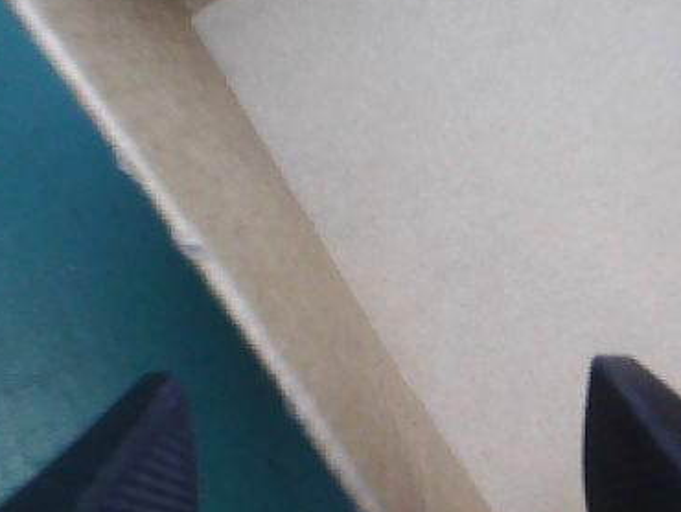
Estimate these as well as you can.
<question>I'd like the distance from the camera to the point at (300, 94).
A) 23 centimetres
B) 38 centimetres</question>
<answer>A</answer>
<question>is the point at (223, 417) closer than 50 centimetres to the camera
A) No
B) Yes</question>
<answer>B</answer>
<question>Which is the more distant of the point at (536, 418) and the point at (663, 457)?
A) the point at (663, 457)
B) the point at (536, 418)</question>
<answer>B</answer>
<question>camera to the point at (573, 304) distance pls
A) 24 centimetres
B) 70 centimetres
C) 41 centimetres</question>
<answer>A</answer>
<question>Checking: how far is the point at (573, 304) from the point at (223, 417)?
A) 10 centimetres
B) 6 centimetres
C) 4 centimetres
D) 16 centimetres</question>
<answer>A</answer>
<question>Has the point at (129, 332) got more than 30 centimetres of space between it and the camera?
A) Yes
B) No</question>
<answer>B</answer>
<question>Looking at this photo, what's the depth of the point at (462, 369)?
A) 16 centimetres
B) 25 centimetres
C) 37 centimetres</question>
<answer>B</answer>
